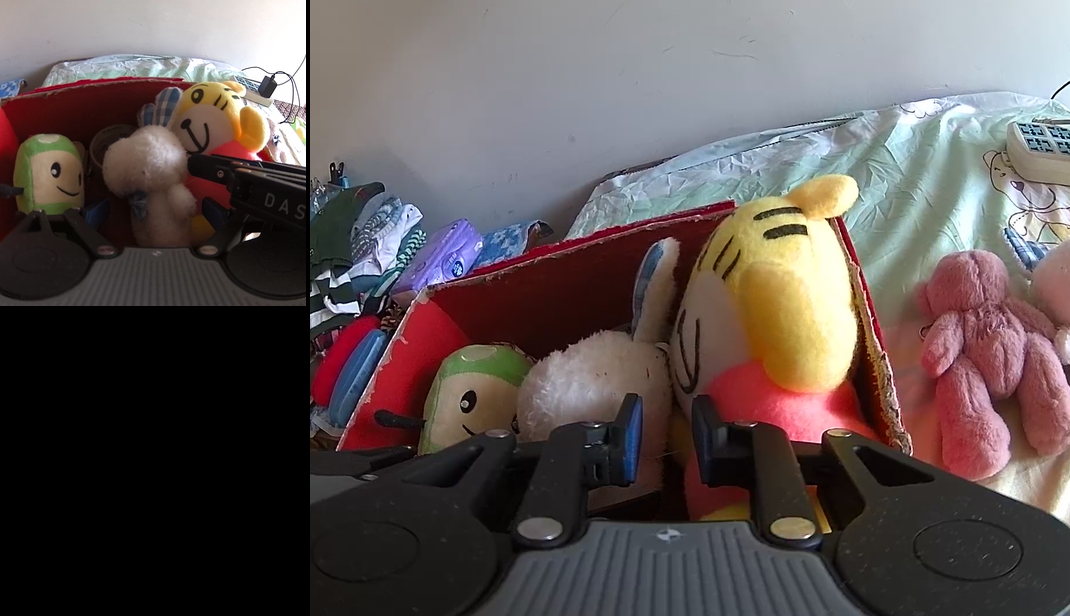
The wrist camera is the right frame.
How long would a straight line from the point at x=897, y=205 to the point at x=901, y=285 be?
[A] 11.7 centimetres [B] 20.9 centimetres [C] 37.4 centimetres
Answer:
A
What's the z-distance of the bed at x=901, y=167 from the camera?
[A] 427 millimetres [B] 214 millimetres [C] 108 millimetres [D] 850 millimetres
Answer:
A
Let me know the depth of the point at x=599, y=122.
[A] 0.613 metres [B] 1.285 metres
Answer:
A
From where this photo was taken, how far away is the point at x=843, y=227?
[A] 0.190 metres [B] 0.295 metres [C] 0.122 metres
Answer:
A
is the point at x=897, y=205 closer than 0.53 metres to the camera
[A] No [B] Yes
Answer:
B
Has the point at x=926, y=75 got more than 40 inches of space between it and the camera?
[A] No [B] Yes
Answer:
A
